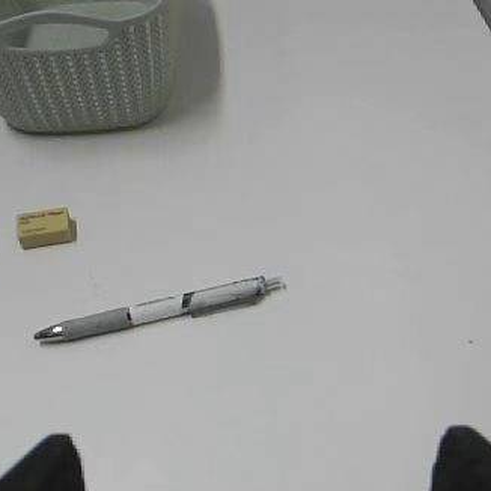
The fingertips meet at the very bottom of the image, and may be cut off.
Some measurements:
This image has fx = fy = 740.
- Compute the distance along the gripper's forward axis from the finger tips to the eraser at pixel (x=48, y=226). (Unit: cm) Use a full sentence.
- Measured along the approach axis, the fingertips are short of the eraser at pixel (x=48, y=226) by 35.2 cm.
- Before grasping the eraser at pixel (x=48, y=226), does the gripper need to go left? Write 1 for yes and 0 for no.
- 1
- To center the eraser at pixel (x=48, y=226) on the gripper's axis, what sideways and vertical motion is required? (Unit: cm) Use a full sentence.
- The gripper should go 12.6 cm to the left and 5.7 cm down.
